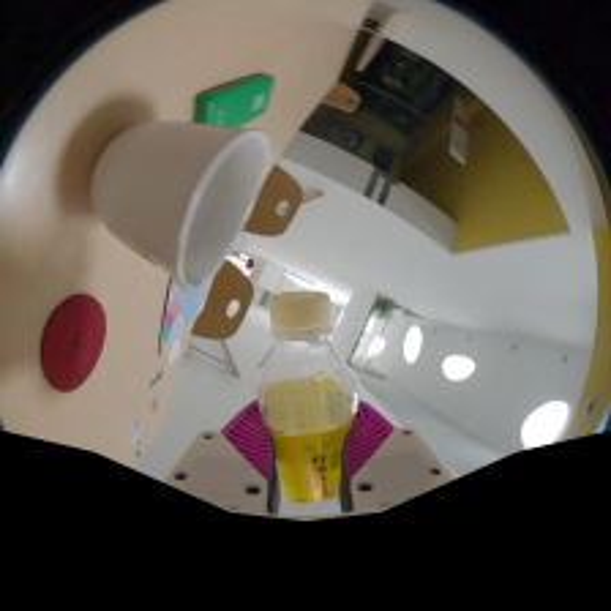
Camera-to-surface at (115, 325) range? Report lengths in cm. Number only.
20
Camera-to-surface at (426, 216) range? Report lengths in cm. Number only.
343
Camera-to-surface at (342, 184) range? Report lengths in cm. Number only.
334
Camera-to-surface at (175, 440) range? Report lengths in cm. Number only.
167
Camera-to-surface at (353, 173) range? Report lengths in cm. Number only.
336
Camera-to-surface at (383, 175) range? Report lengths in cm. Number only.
340
